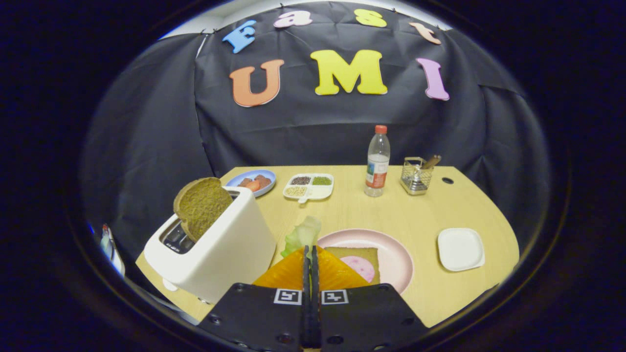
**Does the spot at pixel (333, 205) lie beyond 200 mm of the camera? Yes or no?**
Yes.

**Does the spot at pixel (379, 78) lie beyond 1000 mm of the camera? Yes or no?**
No.

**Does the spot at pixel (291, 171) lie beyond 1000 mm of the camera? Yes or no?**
No.

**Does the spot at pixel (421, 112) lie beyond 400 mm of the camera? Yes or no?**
Yes.

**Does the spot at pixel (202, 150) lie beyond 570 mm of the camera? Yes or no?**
Yes.

